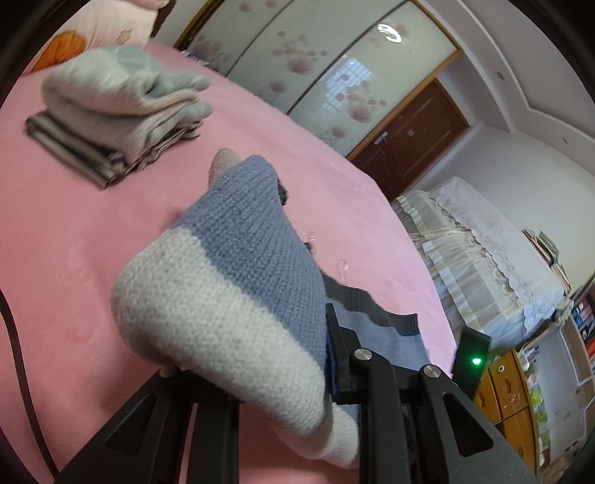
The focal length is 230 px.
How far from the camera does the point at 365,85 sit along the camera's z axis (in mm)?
1607

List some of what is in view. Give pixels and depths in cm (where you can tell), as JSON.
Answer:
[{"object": "pink bed", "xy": [93, 231]}, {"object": "blue-and-white knitted sweater", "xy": [231, 268], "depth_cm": 6.2}]

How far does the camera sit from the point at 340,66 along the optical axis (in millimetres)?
1503

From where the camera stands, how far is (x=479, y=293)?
37.43 inches

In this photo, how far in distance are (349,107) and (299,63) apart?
618 mm

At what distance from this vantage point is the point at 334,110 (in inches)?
70.36

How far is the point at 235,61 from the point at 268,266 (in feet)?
7.53

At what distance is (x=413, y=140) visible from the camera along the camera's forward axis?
243.9 centimetres

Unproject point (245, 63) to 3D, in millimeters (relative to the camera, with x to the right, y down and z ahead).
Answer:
(-457, -1697, 1497)

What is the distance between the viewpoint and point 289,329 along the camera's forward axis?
2.75 inches

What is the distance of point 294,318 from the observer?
0.07 meters

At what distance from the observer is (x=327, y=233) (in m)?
0.44

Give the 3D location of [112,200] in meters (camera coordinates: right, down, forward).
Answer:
(-0.194, -0.055, 0.181)

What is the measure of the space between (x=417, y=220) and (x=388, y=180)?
1416 mm

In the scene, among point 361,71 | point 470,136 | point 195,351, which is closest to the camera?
point 195,351

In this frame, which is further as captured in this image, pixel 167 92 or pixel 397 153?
pixel 397 153

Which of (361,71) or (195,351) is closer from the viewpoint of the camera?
(195,351)

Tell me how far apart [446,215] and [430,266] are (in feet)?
1.81
